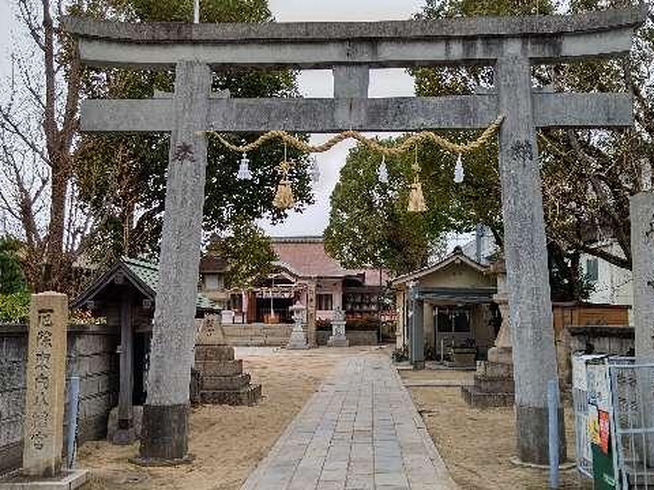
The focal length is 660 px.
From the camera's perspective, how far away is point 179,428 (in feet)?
30.6

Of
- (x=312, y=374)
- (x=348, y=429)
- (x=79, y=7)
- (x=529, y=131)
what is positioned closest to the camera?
(x=529, y=131)

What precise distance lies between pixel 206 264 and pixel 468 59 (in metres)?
17.7

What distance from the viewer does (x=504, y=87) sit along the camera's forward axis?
31.5 feet

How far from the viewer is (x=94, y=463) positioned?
951 cm

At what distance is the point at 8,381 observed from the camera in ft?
27.2

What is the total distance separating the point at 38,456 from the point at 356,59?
674 centimetres

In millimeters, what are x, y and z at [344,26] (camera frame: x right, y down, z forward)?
(254, -3242, 9801)

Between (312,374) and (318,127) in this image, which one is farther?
(312,374)

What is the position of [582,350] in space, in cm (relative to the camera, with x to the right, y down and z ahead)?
(523, 216, 1339)

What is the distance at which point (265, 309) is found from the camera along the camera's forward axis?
159 ft

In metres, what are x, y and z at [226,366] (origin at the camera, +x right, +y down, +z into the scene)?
(-2.44, 2.97, 16.19)

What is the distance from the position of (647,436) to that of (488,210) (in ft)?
49.4

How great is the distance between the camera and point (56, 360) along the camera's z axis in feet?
25.2

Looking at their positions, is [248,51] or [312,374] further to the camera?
[312,374]

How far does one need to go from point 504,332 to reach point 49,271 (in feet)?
36.5

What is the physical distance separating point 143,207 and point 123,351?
9.52 metres

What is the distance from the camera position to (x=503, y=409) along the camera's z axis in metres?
15.0

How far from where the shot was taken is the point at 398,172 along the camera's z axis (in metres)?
36.7

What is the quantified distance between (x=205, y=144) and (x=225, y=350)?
7.76 metres

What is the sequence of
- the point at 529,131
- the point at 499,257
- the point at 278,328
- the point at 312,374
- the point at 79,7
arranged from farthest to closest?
the point at 278,328
the point at 312,374
the point at 499,257
the point at 79,7
the point at 529,131

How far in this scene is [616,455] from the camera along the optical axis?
6042mm

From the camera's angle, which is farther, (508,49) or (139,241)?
(139,241)
